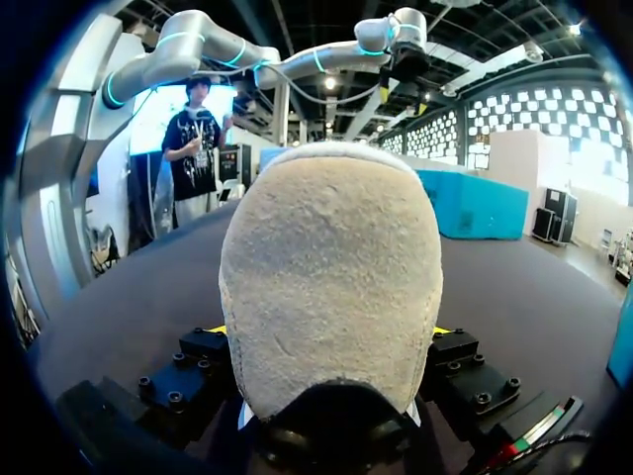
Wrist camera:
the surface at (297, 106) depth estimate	5.84 m
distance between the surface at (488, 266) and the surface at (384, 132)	7.69 m
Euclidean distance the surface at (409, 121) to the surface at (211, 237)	8.00 m
